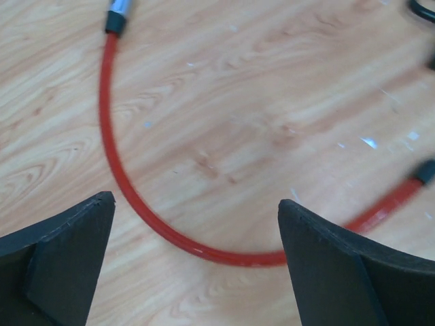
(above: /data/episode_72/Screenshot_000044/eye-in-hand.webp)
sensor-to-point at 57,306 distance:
0.09 m
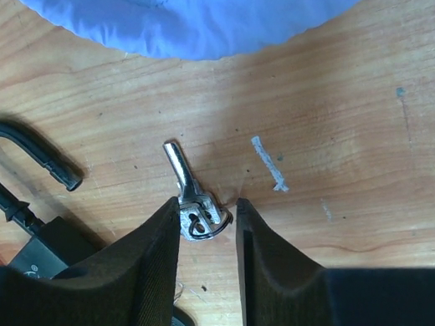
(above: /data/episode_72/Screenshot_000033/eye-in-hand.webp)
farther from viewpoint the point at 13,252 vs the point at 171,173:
The point at 13,252
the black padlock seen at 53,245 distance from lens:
0.17 m
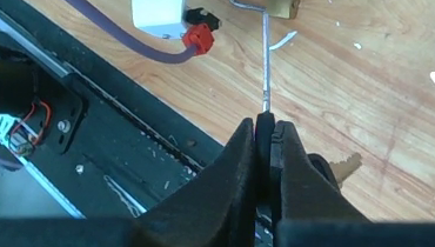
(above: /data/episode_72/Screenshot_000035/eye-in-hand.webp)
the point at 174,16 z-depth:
0.39 m
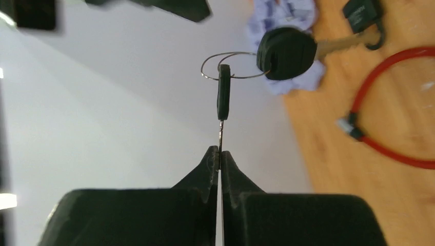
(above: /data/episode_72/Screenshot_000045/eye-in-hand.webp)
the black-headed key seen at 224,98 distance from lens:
0.12 m
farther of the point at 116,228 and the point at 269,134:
The point at 269,134
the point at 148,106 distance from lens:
0.76 m
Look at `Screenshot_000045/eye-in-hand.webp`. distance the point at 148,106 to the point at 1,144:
0.49 m
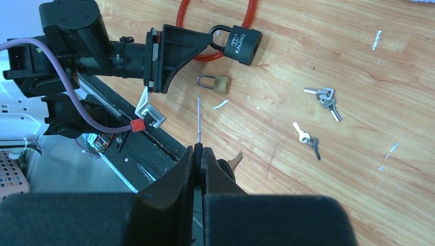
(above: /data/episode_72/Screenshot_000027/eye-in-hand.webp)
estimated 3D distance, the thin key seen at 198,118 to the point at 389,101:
0.30 m
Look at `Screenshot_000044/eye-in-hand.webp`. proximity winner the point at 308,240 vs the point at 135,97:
The point at 308,240
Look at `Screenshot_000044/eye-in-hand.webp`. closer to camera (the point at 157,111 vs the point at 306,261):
The point at 306,261
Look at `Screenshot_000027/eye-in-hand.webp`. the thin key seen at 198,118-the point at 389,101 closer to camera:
The point at 389,101
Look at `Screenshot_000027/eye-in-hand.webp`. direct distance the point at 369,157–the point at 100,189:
0.59 m
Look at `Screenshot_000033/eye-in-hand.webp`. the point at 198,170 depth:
0.15 m
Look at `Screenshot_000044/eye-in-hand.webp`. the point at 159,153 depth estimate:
0.31 m
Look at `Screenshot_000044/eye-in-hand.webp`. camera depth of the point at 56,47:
0.34 m
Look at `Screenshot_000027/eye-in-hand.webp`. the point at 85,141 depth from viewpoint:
0.64 m
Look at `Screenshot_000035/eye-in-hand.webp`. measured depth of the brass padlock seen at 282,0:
0.42 m
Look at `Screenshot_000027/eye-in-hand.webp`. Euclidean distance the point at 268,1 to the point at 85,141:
0.57 m
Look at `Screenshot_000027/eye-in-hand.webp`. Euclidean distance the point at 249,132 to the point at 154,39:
0.21 m
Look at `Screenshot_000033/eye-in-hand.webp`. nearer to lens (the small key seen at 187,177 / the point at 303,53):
The point at 303,53
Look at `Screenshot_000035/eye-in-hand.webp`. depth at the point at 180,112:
0.51 m
